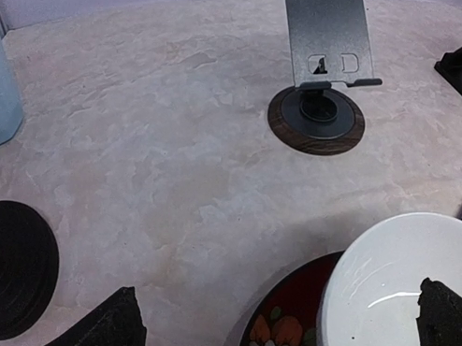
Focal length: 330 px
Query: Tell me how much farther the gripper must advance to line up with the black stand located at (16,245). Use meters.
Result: Close to 0.069 meters.
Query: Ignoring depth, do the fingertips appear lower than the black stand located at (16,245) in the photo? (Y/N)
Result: Y.
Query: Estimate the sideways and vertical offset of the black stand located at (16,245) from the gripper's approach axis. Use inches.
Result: Move 7.5 inches to the left and 2.3 inches down.
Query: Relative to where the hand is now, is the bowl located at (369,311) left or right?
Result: Easy: right.
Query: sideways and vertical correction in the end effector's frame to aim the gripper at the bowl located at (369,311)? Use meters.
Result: To center the bowl located at (369,311) on the tool axis, the gripper moves 0.052 meters to the right and 0.070 meters down.
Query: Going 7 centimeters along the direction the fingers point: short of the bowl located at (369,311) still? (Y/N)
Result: N
